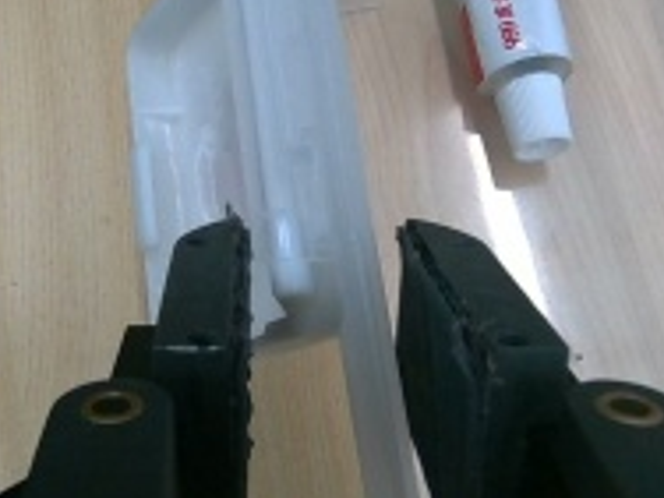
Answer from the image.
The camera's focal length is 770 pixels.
Please report the distance between the lens and the spot at column 542, row 157. I need it in centimeters. Digits only. Answer: 18.2
Give me the direct distance from the spot at column 524, row 22 to the spot at column 365, row 337. I need it in centimeters. Digits only. Answer: 11.4
Which is nearer to the camera, would you say: the spot at column 644, row 167 or the spot at column 58, row 453? Answer: spot at column 58, row 453
Find the depth of the spot at column 415, row 340. I need it in centimeters. Digits only. Answer: 9.4
Estimate depth: the spot at column 365, row 337. I need it in centimeters. Digits only. Answer: 9.0
